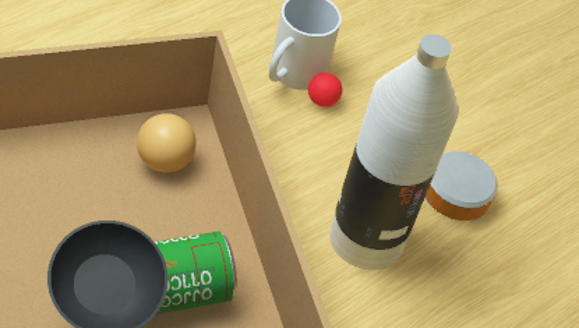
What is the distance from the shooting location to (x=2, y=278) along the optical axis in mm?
1139

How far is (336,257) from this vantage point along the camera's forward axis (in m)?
1.223

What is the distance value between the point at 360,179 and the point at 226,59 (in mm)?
219

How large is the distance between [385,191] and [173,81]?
12.41 inches

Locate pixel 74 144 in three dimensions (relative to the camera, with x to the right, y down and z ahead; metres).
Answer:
(-0.246, -0.022, 1.263)

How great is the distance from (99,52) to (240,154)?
19.0 cm

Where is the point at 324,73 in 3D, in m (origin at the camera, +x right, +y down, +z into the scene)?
(0.043, -0.112, 1.345)

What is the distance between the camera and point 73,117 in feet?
4.200

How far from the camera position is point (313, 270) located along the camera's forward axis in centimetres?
120.7

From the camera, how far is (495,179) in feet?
4.225

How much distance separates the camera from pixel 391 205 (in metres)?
1.126

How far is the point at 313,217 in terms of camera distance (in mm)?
1253

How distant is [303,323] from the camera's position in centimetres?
108.1

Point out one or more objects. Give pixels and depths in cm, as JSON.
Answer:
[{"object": "ball", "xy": [325, 90], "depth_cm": 133.2}]
